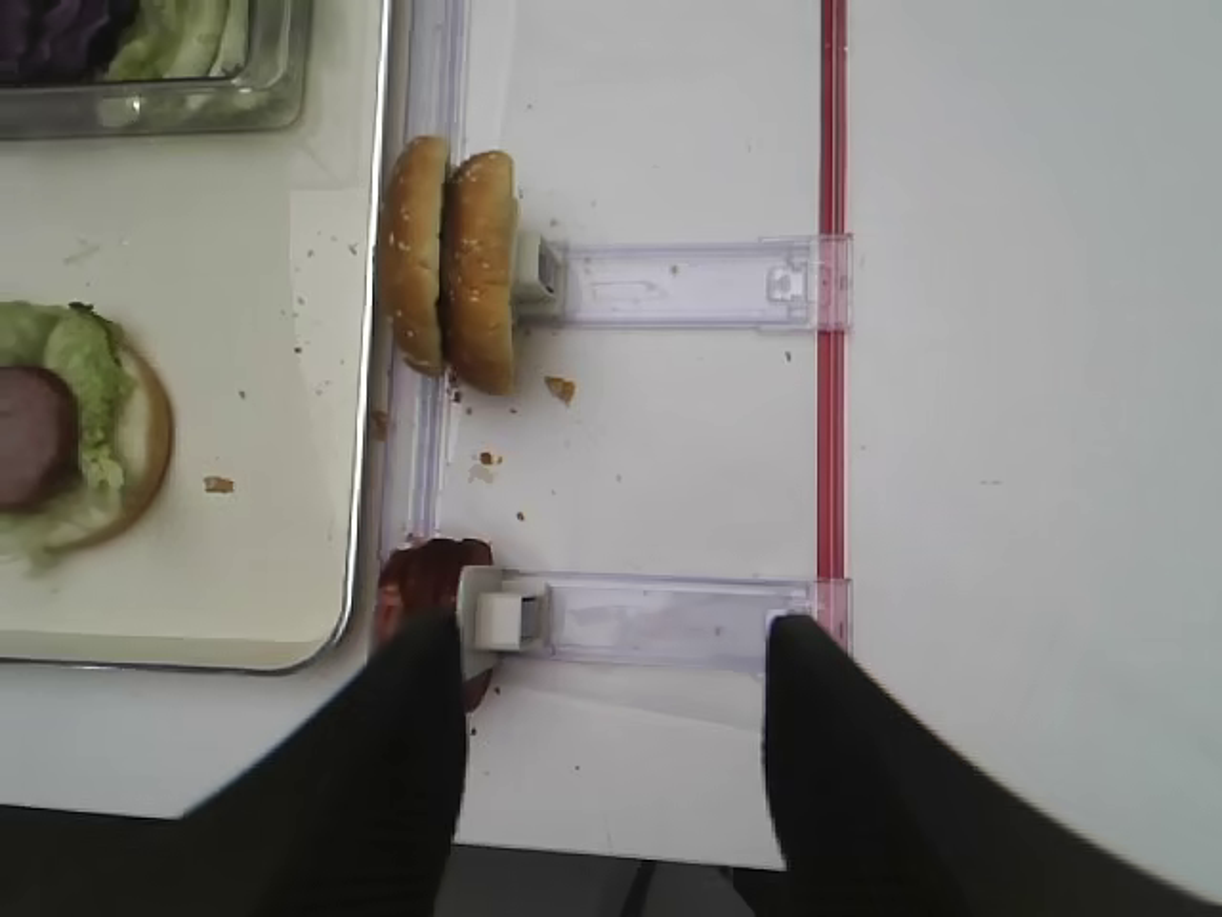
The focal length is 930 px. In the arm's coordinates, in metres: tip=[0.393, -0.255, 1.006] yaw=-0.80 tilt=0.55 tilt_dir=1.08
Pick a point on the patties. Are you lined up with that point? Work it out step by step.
Patties: at (426, 585)
Spot straight below the gripper: (725, 604)
Error right in the picture ≈ -0.100 m
Error up in the picture ≈ 0.008 m
Picture right, in the arm's axes = (cos(yaw), sin(yaw)) = (cos(-0.80), sin(-0.80)) = (0.697, -0.717)
Picture up, in the arm's axes = (-sin(yaw), cos(yaw)) = (0.717, 0.697)
Move = error right × picture right + error up × picture up = -0.100 × (0.697, -0.717) + 0.008 × (0.717, 0.697) = (-0.064, 0.077) m
Target = tip + move = (0.393, -0.255) + (-0.064, 0.077) = (0.329, -0.178) m
Length of the move = √((-0.064)² + 0.077²) = 0.100 m
Lined up (within 0.02 m)? 0.100 ≥ 0.02, so no
